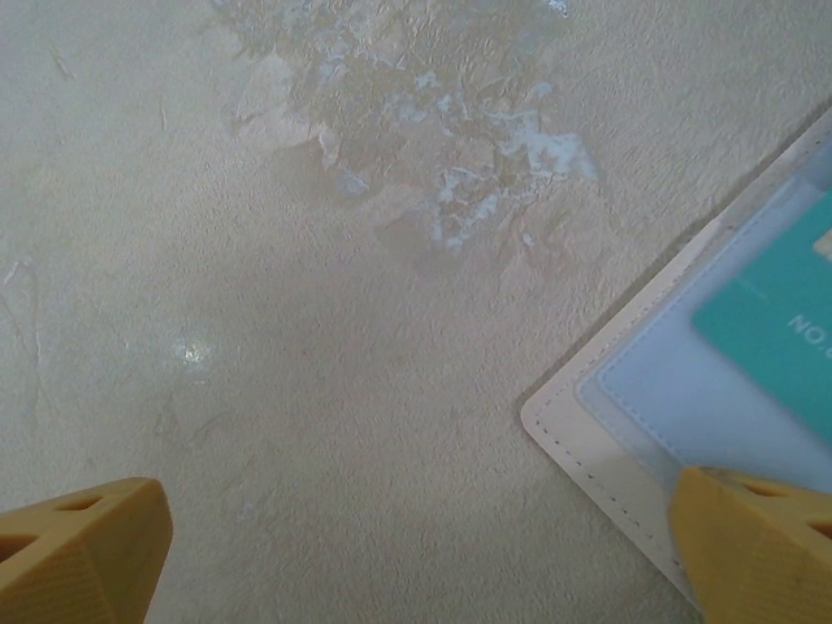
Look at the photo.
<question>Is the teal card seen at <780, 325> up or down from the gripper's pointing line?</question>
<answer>up</answer>
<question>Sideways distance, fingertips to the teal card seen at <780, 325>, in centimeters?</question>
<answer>right 7</answer>
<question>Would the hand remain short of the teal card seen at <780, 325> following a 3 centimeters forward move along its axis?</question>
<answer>no</answer>
